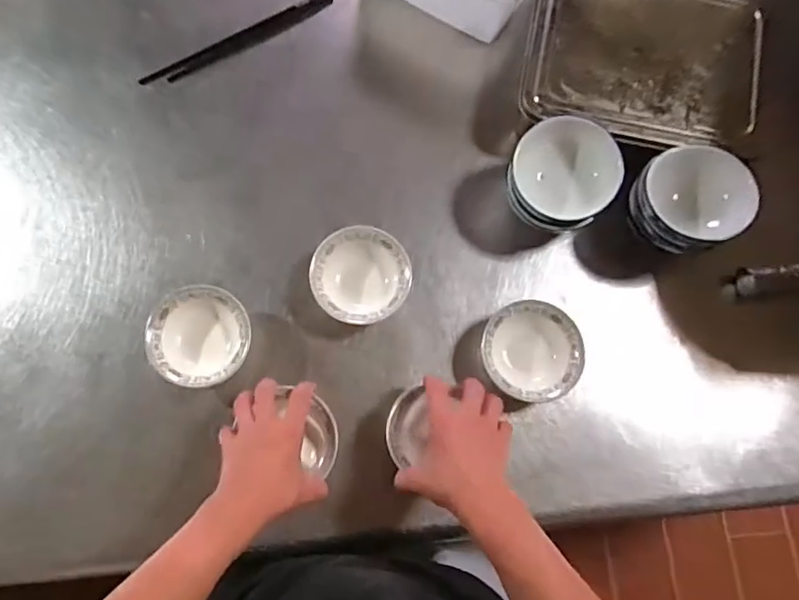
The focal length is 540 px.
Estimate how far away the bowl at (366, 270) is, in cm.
62.4
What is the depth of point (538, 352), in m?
0.584
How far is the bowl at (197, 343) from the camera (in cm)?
60.7
